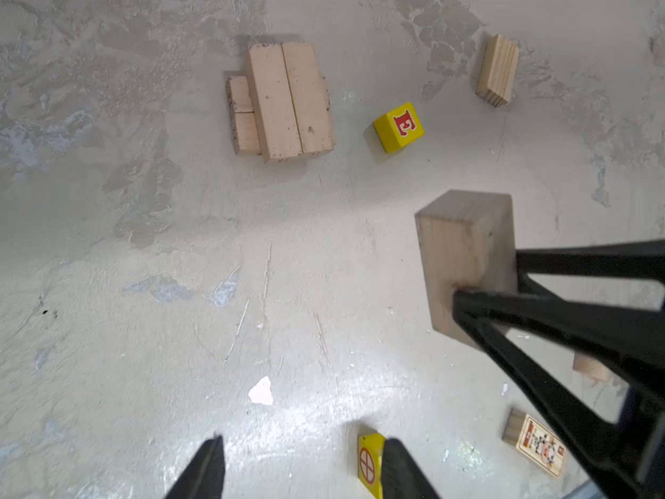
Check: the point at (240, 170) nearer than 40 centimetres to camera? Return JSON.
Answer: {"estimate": true}
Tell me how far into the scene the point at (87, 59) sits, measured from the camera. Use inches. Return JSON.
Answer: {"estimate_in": 8.3}
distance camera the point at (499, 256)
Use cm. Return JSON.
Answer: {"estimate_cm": 15.8}
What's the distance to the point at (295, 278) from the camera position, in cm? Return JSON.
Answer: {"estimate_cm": 26.8}
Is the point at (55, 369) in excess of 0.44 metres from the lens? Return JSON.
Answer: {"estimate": false}
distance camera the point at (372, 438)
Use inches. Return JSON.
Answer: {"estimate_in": 11.0}
